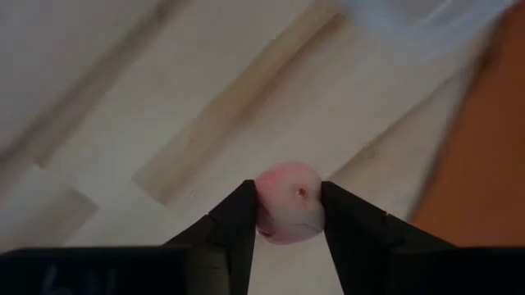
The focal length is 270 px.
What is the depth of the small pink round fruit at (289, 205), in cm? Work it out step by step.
Real size ~ 2.9 cm
Edges: (288, 162), (291, 242)
Apparent size = sqrt((291 - 288)**2 + (242 - 162)**2) = 80 px
Depth = focal length * real size / apparent size = 270 * 2.9 / 80 = 9.8 cm
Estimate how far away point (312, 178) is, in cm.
9.8
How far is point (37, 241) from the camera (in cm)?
16.7
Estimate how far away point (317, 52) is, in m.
0.143
